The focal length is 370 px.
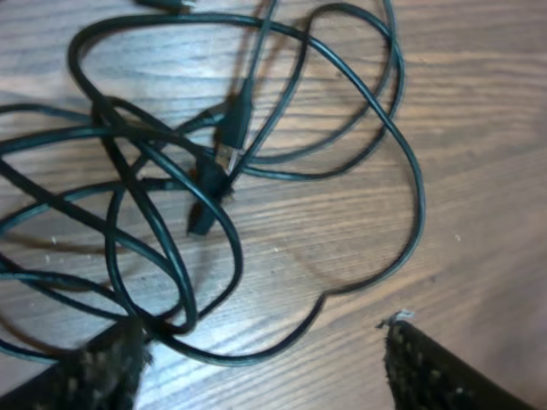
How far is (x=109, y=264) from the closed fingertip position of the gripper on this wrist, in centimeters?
12.6

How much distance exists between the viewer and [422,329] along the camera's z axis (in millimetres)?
308

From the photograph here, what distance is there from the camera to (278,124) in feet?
0.748

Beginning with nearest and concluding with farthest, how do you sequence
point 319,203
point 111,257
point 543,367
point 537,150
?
point 111,257 → point 319,203 → point 537,150 → point 543,367

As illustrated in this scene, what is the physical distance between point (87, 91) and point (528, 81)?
31.7 centimetres

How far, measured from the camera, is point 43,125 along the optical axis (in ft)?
0.607

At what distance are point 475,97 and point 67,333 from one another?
318 mm

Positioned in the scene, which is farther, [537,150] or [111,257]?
[537,150]

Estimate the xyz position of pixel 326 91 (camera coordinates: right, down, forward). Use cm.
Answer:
(3.3, -7.2, 23.5)

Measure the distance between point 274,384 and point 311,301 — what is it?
0.220ft

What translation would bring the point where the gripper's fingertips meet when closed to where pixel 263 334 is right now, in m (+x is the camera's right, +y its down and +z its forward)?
(-0.005, 0.056, 0.161)

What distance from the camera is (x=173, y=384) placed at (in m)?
0.240

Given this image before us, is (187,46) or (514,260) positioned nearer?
(187,46)

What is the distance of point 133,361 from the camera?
0.088 metres

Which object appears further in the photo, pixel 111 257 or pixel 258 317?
pixel 258 317

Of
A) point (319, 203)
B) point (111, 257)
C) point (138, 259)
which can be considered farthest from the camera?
point (319, 203)

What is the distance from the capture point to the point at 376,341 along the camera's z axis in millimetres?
293

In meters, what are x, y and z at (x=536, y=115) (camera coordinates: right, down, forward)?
(0.216, -0.074, 0.303)

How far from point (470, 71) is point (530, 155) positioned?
0.326ft

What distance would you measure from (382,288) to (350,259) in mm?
41

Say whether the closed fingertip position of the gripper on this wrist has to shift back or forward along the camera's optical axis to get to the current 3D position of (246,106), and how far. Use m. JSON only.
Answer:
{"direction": "forward", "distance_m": 0.101}

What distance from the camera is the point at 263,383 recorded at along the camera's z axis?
26.4 centimetres

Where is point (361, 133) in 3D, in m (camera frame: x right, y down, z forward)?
(0.059, -0.048, 0.250)

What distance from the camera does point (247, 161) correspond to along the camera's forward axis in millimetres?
216

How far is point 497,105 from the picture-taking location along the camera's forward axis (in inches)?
11.28

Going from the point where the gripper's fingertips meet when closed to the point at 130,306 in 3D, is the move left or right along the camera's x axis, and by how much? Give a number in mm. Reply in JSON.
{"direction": "left", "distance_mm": 77}

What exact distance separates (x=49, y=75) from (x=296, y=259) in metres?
0.177
